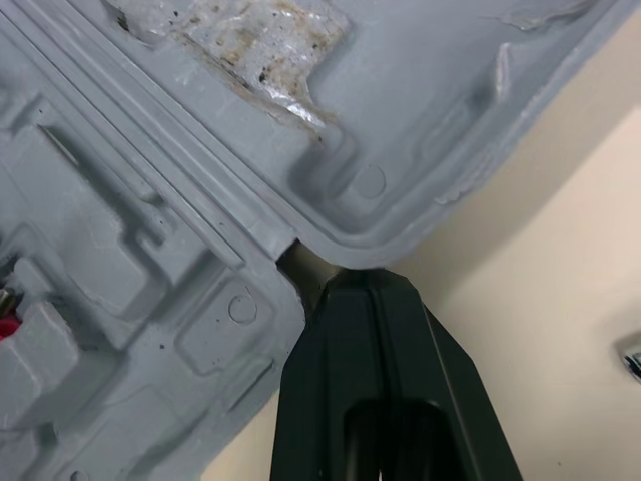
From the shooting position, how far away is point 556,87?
72 mm

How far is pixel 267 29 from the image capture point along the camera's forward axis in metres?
0.118

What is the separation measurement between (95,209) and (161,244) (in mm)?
20

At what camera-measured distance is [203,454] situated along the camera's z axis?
0.109 meters

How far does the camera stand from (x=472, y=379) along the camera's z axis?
0.062 meters

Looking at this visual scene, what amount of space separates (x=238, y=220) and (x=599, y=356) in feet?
0.318

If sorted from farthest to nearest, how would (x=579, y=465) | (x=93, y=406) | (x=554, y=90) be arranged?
(x=93, y=406) → (x=579, y=465) → (x=554, y=90)

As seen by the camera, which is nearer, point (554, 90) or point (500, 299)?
point (554, 90)

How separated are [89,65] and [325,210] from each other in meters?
0.082

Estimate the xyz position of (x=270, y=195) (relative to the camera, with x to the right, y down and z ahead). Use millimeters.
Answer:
(-12, -11, 93)

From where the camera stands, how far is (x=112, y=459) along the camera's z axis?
0.362ft

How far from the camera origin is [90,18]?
11.4 cm

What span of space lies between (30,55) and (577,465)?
19.3 centimetres

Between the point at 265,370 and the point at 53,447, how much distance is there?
72 millimetres

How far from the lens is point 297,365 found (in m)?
0.065

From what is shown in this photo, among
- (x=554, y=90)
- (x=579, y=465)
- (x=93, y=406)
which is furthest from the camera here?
(x=93, y=406)

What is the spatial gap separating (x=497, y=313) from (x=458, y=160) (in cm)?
4.9

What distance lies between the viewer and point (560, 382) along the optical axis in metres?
0.100

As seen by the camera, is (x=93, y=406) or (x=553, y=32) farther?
(x=93, y=406)

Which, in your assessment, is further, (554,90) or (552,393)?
(552,393)

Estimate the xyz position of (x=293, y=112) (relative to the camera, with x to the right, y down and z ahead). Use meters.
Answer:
(-0.008, -0.036, 0.110)

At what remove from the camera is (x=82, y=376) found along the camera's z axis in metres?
0.109

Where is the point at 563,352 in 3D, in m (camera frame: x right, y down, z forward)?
(0.063, 0.029, 0.101)
